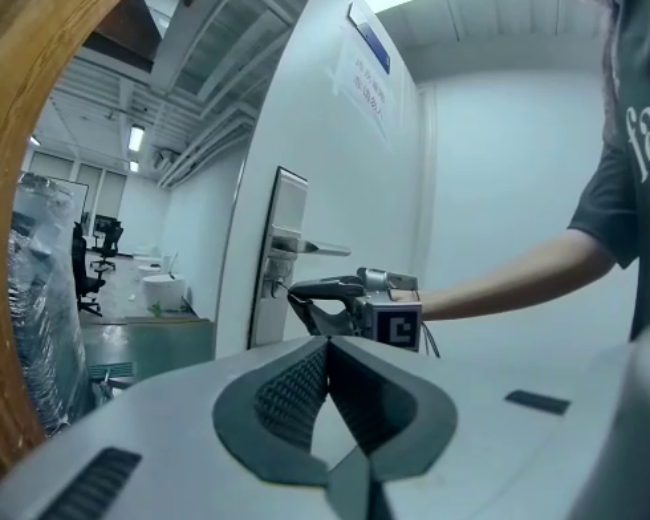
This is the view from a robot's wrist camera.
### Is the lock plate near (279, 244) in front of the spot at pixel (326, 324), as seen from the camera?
No

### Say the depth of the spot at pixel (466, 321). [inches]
Somewhere near 32.2 in.

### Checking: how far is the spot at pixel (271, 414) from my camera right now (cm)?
Around 6.8 cm.

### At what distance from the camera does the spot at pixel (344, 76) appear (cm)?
Around 39.7 cm.

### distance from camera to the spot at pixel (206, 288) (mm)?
The depth is 2997 mm.

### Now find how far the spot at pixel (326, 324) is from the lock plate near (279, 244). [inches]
Somewhere around 6.1 in.

